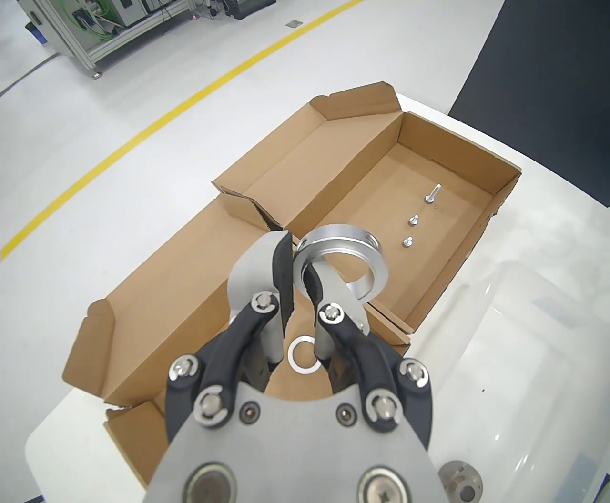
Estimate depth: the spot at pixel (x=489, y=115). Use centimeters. 87.5 cm.
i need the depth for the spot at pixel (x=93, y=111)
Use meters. 1.724 m.
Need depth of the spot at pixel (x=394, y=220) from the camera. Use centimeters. 38.7 cm.
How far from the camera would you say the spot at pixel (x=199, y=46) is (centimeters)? 192.3 cm.
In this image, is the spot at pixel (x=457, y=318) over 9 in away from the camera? Yes.
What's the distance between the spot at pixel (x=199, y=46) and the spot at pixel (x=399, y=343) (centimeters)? 276.9 cm.
